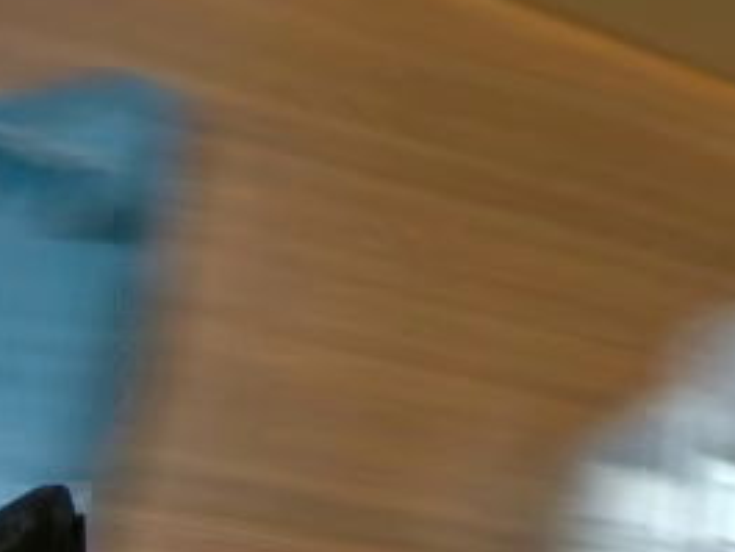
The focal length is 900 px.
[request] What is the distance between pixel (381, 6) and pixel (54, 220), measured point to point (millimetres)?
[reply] 173
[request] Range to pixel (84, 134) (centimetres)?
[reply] 32.0
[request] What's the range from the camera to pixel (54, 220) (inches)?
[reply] 11.8
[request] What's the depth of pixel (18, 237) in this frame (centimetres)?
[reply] 29.3
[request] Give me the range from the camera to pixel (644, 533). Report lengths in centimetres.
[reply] 33.6
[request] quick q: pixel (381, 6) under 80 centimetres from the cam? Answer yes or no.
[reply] yes
